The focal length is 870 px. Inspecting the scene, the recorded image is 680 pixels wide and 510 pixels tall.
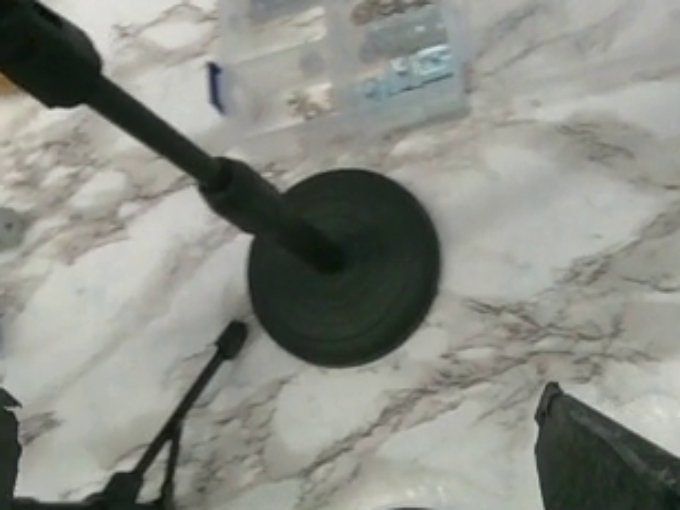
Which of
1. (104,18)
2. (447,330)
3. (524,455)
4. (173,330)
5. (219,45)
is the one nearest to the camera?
(524,455)

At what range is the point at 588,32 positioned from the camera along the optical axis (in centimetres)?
46.8

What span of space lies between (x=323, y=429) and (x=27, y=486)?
19.7 cm

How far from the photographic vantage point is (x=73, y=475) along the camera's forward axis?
50.8cm

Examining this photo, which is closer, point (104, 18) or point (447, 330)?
point (447, 330)

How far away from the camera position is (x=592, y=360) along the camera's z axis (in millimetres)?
424

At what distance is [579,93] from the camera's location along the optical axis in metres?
0.461

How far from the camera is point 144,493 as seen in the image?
488 millimetres

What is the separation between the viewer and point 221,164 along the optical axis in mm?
340

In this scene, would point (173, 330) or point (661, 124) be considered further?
point (173, 330)

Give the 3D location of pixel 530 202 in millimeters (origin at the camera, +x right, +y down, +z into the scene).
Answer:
(99, -27, 455)

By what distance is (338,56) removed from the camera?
50.7cm

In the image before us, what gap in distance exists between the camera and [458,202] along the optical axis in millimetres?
469

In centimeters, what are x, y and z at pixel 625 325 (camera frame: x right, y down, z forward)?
(13.8, 3.5, 42.3)

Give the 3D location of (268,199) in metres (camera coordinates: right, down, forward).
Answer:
(-0.030, -0.023, 0.366)

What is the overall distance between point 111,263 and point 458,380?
23.1 cm

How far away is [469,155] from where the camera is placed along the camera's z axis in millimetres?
474

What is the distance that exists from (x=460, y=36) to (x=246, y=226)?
0.622 feet

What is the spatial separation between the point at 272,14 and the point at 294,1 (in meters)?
0.017

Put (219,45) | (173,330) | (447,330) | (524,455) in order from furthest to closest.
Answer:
1. (219,45)
2. (173,330)
3. (447,330)
4. (524,455)

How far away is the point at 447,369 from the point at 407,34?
0.189m

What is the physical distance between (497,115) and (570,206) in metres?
0.065
